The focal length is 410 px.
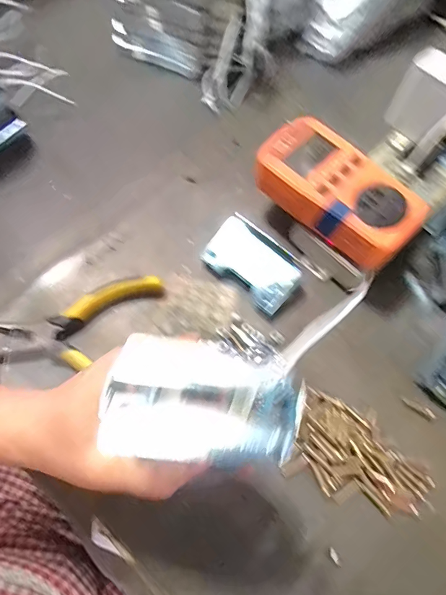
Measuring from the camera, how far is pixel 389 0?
45.9cm

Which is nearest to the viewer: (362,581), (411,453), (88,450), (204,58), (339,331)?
(88,450)

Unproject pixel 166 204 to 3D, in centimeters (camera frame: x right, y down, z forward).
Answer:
(-5.4, -8.4, 39.5)

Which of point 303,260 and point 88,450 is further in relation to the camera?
point 303,260

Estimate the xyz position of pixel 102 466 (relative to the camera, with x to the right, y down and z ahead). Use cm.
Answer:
(-5.8, 8.1, 18.6)

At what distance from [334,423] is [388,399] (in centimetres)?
5.4

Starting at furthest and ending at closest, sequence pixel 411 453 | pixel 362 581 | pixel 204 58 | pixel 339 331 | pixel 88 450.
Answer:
pixel 204 58 → pixel 339 331 → pixel 411 453 → pixel 362 581 → pixel 88 450

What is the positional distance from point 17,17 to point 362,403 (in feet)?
1.646

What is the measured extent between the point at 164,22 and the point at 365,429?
0.404 m

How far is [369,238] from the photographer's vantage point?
32.3 cm

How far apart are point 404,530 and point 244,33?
433mm

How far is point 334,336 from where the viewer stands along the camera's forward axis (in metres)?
0.353

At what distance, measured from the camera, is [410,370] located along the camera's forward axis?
0.343 meters

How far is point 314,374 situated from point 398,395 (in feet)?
0.224

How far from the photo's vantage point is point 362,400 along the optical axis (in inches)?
12.97

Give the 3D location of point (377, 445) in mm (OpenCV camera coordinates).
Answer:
(115, 112, 307)

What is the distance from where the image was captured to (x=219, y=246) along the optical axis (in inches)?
14.46

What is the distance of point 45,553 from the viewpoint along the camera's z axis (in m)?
0.328

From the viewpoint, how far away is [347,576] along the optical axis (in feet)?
0.888

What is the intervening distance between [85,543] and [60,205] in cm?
32.4

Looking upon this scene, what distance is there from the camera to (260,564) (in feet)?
0.893

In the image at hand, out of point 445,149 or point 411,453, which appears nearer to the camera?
point 411,453

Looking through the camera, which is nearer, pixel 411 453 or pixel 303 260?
pixel 411 453
